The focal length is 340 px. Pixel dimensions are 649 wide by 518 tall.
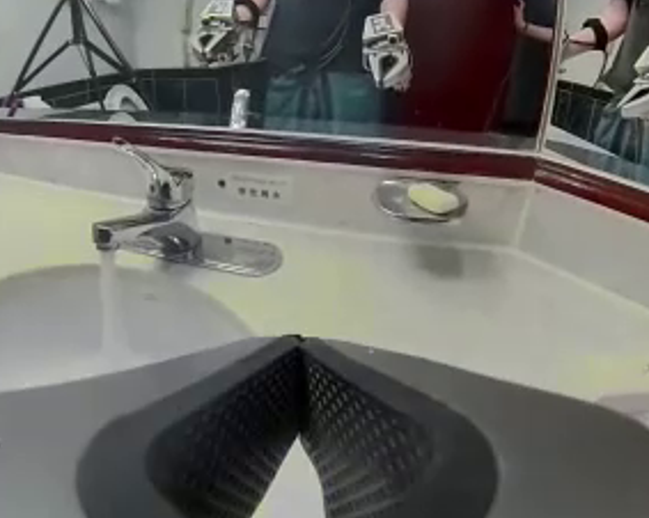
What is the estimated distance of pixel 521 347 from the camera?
320 mm

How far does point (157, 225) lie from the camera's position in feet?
1.182

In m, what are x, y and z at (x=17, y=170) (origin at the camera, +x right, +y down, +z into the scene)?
(-0.652, -0.147, 0.565)

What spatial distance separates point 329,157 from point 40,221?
1.539ft

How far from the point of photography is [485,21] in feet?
4.191

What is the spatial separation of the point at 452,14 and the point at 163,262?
5.276 feet

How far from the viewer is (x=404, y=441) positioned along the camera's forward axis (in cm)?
7.7

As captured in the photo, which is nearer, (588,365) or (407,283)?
(588,365)

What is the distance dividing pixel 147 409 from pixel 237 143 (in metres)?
0.413

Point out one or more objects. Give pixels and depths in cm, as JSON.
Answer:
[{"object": "chrome single-lever sink faucet", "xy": [168, 223], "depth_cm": 37.3}]

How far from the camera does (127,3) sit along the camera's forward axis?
1407 mm

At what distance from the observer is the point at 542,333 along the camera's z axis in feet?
1.086

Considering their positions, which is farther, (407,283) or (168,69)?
(168,69)

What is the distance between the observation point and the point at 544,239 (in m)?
0.408

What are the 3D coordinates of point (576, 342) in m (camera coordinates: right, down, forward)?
(0.248, 0.095, 0.315)

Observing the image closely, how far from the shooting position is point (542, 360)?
30.4 cm

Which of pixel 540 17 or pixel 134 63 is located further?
pixel 134 63

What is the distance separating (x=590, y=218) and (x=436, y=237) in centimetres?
19.1
